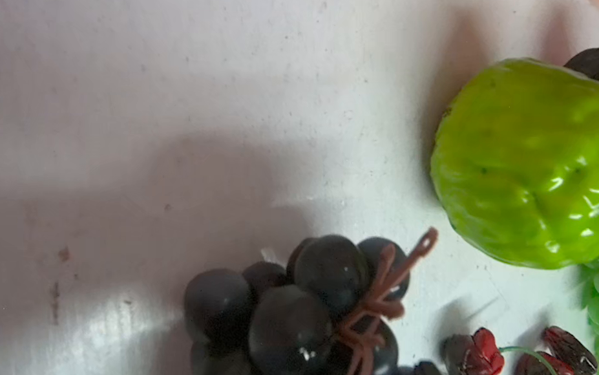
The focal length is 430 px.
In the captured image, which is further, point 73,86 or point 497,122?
point 497,122

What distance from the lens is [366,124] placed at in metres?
0.156

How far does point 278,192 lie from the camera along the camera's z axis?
0.464 ft

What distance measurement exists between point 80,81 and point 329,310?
0.077 meters

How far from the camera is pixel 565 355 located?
0.859 feet

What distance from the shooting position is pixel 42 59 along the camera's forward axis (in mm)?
98

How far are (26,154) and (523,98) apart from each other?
0.146 meters

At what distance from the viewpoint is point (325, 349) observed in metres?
0.097

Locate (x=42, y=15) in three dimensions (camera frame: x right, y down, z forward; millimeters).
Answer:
(-56, -36, 96)

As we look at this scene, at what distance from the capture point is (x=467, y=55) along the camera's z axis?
0.593ft

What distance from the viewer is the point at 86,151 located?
0.108 m

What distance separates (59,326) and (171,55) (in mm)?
68

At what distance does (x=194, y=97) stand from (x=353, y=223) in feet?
0.246

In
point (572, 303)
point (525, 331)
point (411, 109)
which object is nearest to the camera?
point (411, 109)

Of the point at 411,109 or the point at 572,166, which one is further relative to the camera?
the point at 411,109

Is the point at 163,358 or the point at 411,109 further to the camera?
the point at 411,109

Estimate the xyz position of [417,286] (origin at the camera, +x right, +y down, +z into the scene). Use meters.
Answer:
(0.053, 0.040, 0.194)

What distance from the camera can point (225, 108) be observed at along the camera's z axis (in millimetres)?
124

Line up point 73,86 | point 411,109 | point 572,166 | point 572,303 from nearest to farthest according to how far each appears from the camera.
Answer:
point 73,86 → point 572,166 → point 411,109 → point 572,303

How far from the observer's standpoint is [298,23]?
13.0cm

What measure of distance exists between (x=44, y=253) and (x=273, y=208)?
0.202ft

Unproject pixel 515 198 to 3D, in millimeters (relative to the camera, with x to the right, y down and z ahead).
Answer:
(73, 3, 142)

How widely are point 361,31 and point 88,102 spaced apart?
0.087 meters
